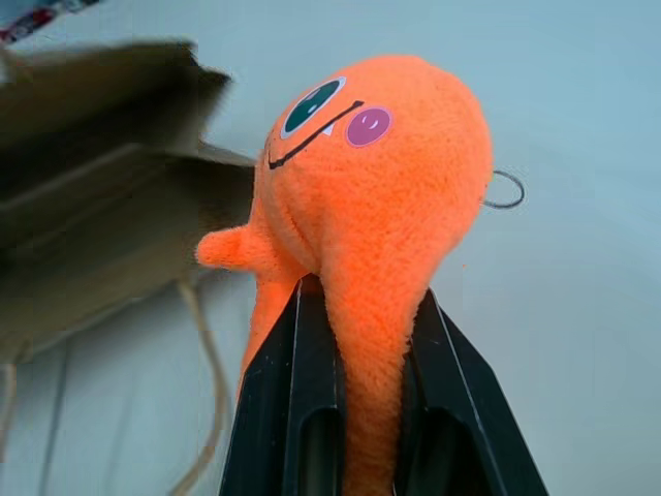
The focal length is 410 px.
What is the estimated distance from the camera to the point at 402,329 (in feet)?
0.216

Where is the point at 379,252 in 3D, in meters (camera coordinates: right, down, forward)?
(0.009, 0.001, 0.070)

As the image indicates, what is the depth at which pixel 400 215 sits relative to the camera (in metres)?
0.072

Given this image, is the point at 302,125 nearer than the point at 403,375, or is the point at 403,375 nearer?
the point at 403,375

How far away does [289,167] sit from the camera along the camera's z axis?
0.093m

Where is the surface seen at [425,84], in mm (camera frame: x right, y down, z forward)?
(21, -34, 86)

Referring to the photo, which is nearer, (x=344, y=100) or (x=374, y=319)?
(x=374, y=319)

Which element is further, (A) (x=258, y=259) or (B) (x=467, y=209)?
(A) (x=258, y=259)

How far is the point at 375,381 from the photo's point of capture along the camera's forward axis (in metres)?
0.064

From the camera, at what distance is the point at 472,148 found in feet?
0.263

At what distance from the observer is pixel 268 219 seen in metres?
0.112

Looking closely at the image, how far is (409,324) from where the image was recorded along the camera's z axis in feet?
0.220

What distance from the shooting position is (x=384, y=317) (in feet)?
0.216

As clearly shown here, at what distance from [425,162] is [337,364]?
0.039 metres

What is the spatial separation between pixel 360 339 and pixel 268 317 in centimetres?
6.0

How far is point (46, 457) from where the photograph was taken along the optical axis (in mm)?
213

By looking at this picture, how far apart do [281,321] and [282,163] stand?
0.129 ft

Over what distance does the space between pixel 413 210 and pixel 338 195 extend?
15 mm

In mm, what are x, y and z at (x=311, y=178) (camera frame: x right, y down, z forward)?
(-3, -14, 86)

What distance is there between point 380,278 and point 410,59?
0.058 meters
